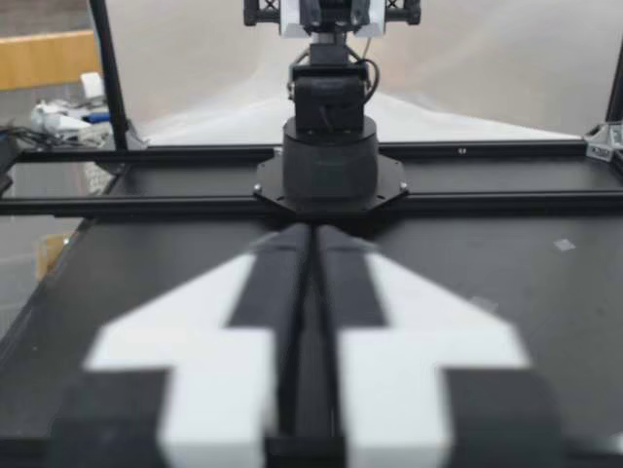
How far does the camera sit from the spot at (494, 83) (inches)? No need to be exact. Just the number.
Answer: 39
How much farther away does the spot at (585, 181) sit than the spot at (464, 260) (inches)? No need to be exact. Just the number.
Answer: 6
What's the distance to the spot at (540, 204) from the camera position (inches)? No need to be exact. Just the number.
Answer: 31
How far is the spot at (70, 179) to the spot at (283, 72) (inches)? No need to be exact. Just the number.
Answer: 14
What depth would a depth sensor at the camera report for the spot at (70, 179) (inches)? No need to be exact. Just the number.
Answer: 35
20 inches: is the spot at (509, 121) farther than that from the camera? Reply YES or NO.
Answer: YES
Please report the distance between the lens and the spot at (283, 72). I need it in inches. No need to be exact. Just the number.
Answer: 39
